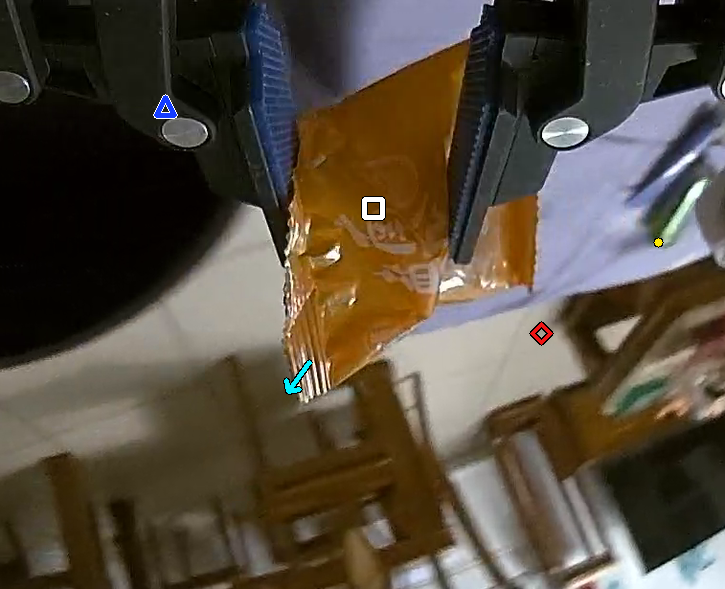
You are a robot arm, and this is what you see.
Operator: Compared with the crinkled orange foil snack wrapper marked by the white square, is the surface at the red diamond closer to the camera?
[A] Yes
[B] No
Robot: B
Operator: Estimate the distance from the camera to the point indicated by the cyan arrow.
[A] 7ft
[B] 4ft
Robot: A
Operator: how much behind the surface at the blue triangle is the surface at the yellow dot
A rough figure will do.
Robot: 1ft
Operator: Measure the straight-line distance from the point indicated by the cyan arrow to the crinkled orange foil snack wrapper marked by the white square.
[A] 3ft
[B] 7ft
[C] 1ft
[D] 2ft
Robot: B
